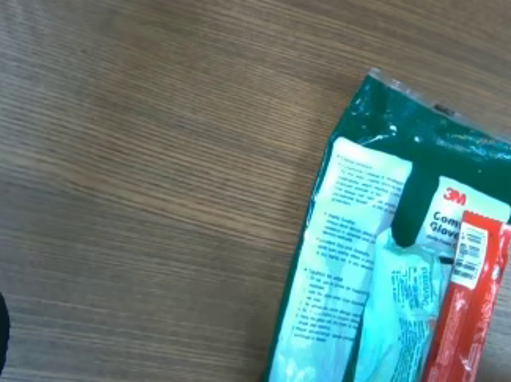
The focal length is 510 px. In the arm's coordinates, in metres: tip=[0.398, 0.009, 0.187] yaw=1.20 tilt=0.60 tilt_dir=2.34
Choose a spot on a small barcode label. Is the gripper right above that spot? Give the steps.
Small barcode label: pixel (472, 249)
Where the gripper would land: (197, 212)
Gap right in the picture ≈ 0.145 m
Gap up in the picture ≈ -0.019 m
Picture right, in the arm's axes = (cos(yaw), sin(yaw)) = (cos(1.20), sin(1.20)) = (0.362, 0.932)
Picture up, in the arm's axes = (-sin(yaw), cos(yaw)) = (-0.932, 0.362)
Move = gap right × picture right + gap up × picture up = 0.145 × (0.362, 0.932) + (-0.019) × (-0.932, 0.362) = (0.070, 0.128) m
Goal = tip + move = (0.398, 0.009) + (0.070, 0.128) = (0.468, 0.137) m
Distance to move = √(0.070² + 0.128²) = 0.146 m
Lined up (within 0.02 m)? 0.146 ≥ 0.02, so no
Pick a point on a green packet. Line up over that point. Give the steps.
Green packet: pixel (415, 165)
Where the gripper would land: (197, 212)
Gap right in the picture ≈ 0.130 m
Gap up in the picture ≈ 0.027 m
Picture right, in the arm's axes = (cos(yaw), sin(yaw)) = (cos(1.20), sin(1.20)) = (0.362, 0.932)
Picture up, in the arm's axes = (-sin(yaw), cos(yaw)) = (-0.932, 0.362)
Move = gap right × picture right + gap up × picture up = 0.130 × (0.362, 0.932) + 0.027 × (-0.932, 0.362) = (0.022, 0.131) m
Goal = tip + move = (0.398, 0.009) + (0.022, 0.131) = (0.420, 0.140) m
Distance to move = √(0.022² + 0.131²) = 0.133 m
Already lined up (within 0.02 m)? 0.133 ≥ 0.02, so no
